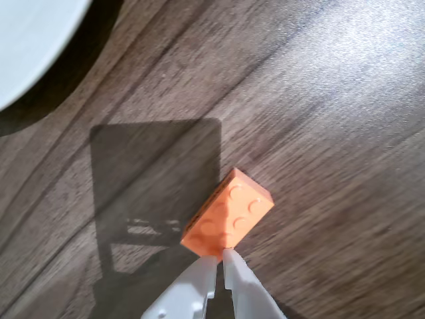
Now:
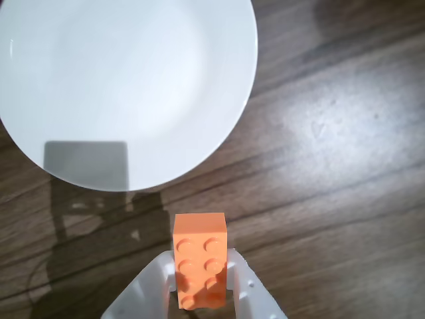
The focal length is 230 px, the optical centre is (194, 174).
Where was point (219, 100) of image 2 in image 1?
out of view
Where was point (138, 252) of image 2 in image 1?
[108, 208]
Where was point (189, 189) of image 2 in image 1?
[137, 67]
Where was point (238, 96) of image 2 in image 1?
out of view
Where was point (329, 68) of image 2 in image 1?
out of view
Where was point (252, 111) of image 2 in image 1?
out of view
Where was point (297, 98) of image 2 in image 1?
out of view
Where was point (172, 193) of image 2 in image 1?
[114, 90]
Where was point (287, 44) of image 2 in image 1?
out of view
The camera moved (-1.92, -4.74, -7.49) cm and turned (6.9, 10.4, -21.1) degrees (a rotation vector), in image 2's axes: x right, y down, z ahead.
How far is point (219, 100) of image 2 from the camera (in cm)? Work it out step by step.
Match in image 1: out of view, so can't triangulate
Estimated depth ≈ 15.5 cm
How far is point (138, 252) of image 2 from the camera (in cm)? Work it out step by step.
Match in image 1: (108, 208)
Lens distortion: small
Without the rotation = (108, 208) rotated by (-6.9, -10.4, 21.1) degrees = (42, 195)
Parallax in x = 42 - 138 = -96 px
Pixels from centre = 42 - 194 = -152 px
Depth = (focal length · move right - pixels from centre · move ahead) / parallax = (230 · (-1.92) - (-152) · (-7.49)) / (-96) = (-441.6 - 1138.48) / (-96) = -1580.08 / (-96) = 16.5 cm
